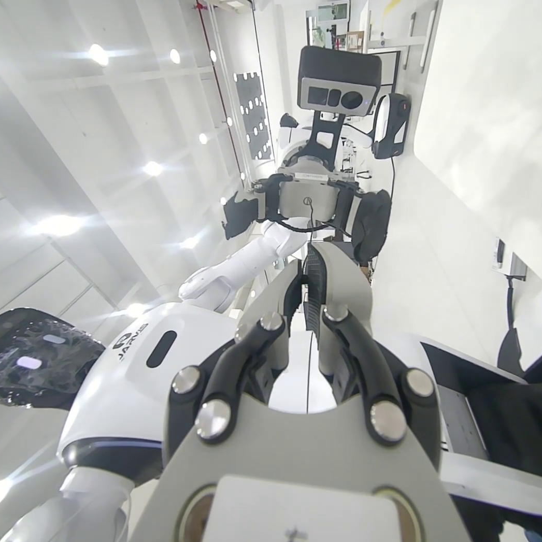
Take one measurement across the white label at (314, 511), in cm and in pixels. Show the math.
Physical size ≈ 3.7 cm
Endpoints: (211, 511), (396, 511)
Apparent size = 396 − 211 = 185 px
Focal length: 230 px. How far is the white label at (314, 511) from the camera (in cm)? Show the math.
Distance = focal length × physical size ÷ apparent size = 230 × 3.7 ÷ 185 = 4.6 cm
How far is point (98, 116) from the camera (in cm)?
402.1
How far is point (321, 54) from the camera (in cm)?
17.9
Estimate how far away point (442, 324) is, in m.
1.800
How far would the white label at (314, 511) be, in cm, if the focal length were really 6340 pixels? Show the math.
Distance = focal length × physical size ÷ apparent size = 6340 × 3.7 ÷ 185 = 126.8 cm
